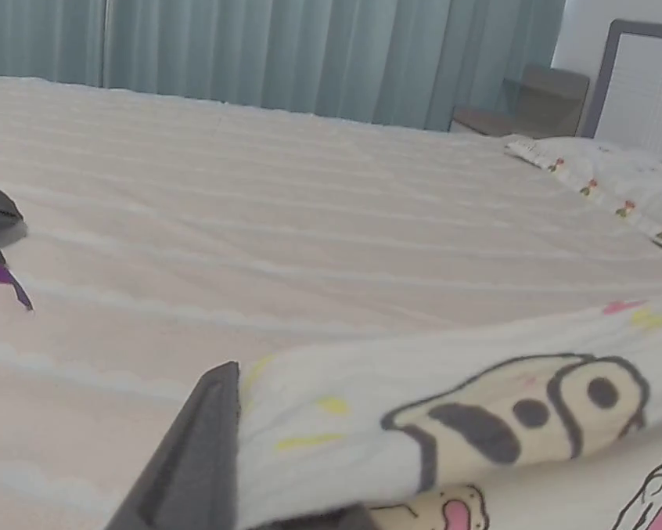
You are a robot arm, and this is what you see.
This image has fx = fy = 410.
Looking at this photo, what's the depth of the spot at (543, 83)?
134.3 cm
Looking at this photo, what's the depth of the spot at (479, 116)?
145.3 cm
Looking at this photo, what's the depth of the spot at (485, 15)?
128.9 cm
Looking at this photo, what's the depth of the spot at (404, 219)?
53.7 cm
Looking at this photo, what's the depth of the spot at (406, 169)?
73.6 cm
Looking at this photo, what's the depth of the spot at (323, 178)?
61.5 cm
